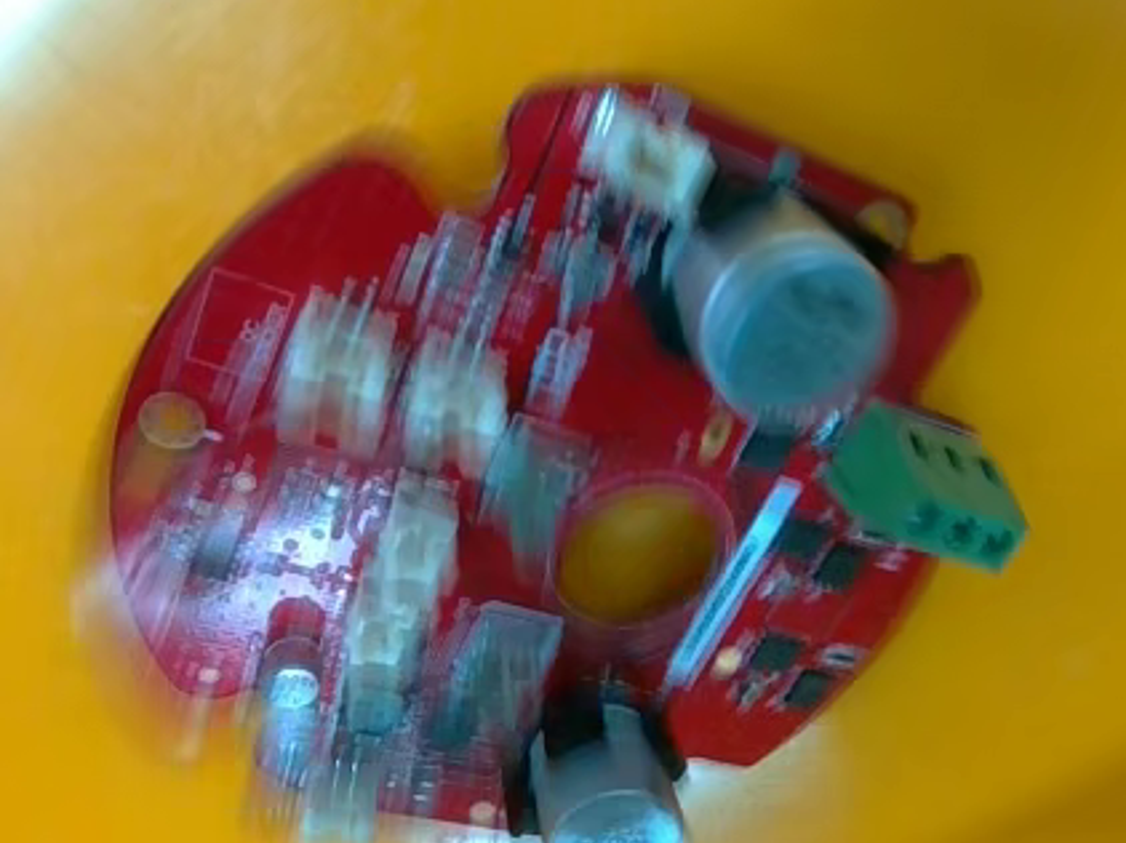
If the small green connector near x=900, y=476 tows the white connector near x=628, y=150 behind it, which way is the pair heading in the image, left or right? Right
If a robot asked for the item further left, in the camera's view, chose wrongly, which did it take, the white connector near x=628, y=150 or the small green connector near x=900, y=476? The small green connector
